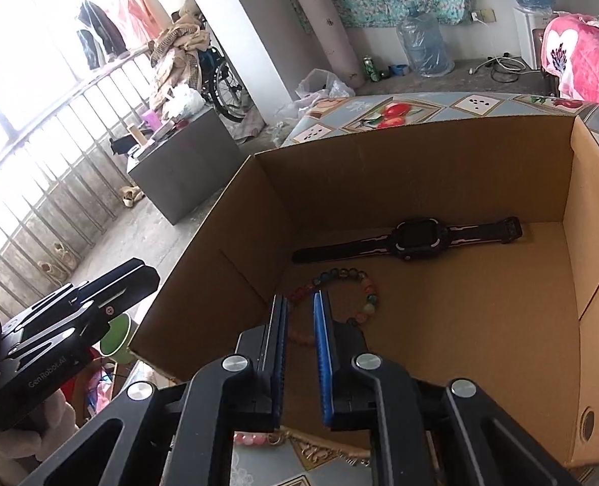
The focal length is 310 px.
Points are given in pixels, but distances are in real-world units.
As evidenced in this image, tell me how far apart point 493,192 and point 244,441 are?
0.998ft

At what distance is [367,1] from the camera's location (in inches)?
59.20

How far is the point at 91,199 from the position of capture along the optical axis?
6.699ft

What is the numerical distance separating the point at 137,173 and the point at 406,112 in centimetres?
134.9

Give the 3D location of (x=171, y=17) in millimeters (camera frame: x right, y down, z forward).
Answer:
(-1027, -1797, 1856)

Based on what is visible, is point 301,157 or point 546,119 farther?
point 301,157

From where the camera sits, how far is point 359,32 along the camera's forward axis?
170.5 cm

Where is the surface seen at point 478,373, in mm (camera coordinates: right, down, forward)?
(128, 96, 184)

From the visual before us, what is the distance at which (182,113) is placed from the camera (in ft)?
4.81

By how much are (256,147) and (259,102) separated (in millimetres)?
333

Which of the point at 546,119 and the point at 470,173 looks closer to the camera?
the point at 546,119

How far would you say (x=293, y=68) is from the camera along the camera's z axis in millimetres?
1721

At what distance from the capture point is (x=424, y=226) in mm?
278

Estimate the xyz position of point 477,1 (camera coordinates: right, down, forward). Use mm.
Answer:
(1075, -1428, 1198)

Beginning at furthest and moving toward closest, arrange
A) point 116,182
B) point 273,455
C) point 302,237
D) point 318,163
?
1. point 116,182
2. point 302,237
3. point 318,163
4. point 273,455

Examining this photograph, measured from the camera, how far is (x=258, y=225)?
12.16 inches

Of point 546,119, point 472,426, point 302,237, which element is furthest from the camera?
point 302,237

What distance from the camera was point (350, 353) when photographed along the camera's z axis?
89mm

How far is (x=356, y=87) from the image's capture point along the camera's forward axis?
185.0cm

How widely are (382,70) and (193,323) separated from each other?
211.9 centimetres

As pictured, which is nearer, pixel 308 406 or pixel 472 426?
pixel 472 426

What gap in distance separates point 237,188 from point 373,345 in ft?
0.61

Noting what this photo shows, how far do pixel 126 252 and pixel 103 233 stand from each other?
2.231 ft
